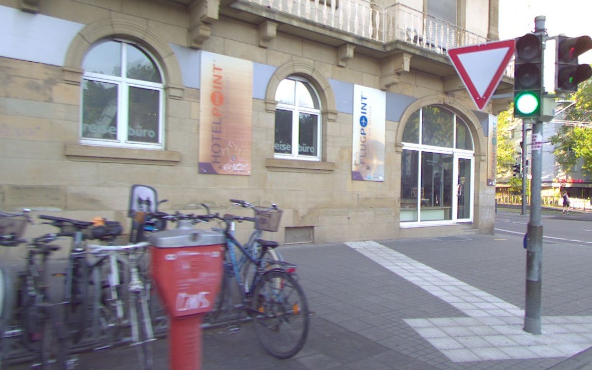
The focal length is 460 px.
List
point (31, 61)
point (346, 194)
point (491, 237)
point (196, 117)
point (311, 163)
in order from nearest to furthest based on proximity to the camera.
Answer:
point (31, 61) → point (196, 117) → point (311, 163) → point (346, 194) → point (491, 237)

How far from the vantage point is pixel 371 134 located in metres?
11.3

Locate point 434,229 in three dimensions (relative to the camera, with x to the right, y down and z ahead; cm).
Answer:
(390, 120, 1275)

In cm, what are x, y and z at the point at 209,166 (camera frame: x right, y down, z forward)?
(-160, -34, 890)

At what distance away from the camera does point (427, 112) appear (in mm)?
12883

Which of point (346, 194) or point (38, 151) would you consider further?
point (346, 194)

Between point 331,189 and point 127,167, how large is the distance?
14.6ft

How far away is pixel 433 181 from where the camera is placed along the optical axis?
17.8 metres

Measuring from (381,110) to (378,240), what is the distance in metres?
3.11

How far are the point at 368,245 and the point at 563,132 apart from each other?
60787 mm

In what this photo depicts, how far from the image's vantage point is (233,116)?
9.17 metres

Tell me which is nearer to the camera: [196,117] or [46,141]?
[46,141]

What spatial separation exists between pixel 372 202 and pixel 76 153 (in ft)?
21.6

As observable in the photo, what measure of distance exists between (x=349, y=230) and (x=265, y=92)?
3.68 m

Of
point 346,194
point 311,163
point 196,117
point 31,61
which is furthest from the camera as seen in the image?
point 346,194

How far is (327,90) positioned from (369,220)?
3.20 m

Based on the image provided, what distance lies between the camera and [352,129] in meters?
11.0

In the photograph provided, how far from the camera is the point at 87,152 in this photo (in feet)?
25.2

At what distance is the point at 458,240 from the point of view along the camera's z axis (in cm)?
1162

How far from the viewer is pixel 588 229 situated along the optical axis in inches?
711

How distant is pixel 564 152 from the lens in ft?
194

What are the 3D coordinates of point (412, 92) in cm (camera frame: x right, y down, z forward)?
(312, -238, 1223)
